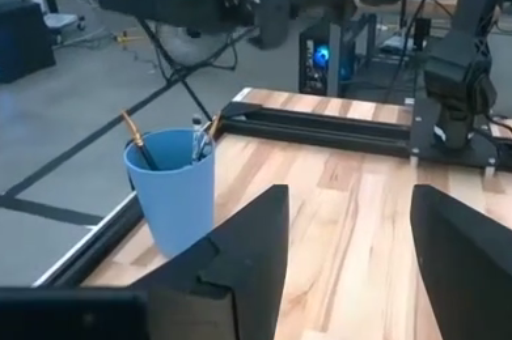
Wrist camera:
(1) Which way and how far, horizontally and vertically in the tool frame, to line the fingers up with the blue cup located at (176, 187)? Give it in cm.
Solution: left 14.3 cm, down 12.7 cm
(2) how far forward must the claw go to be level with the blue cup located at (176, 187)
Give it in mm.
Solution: approx. 253 mm
